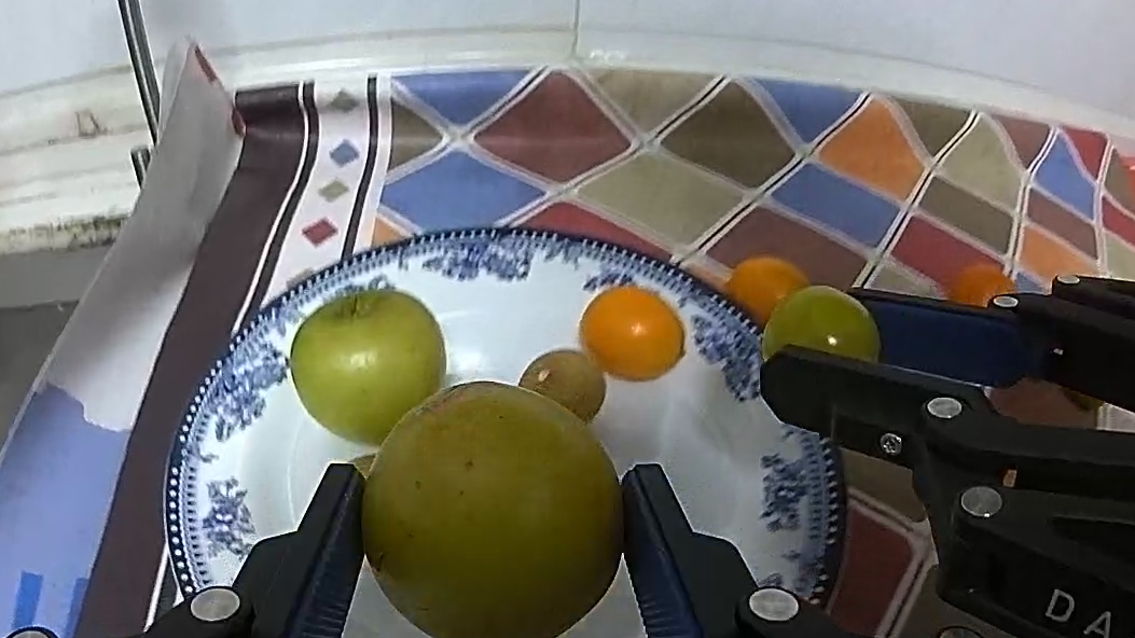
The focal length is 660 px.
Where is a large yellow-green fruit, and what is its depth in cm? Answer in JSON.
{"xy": [490, 500], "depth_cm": 9.7}
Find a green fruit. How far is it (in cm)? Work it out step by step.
Pixel: (371, 354)
Edge pixels: (308, 412), (424, 305)
Span in the image = sqrt((424 - 308)^2 + (412 - 305)^2) = 158 px
Physical span ≈ 4.9 cm
Distance from the camera = focal length * physical span / span in the image = 660 * 4.9 / 158 = 20.5 cm
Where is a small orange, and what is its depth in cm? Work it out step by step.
Pixel: (628, 324)
Edge pixels: (596, 297), (669, 370)
Span in the image = sqrt((669 - 596)^2 + (370 - 297)^2) = 103 px
Physical span ≈ 3.7 cm
Distance from the camera = focal length * physical span / span in the image = 660 * 3.7 / 103 = 23.7 cm
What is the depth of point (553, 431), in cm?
10.7
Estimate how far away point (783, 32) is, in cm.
37.6
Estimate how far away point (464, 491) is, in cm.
9.8
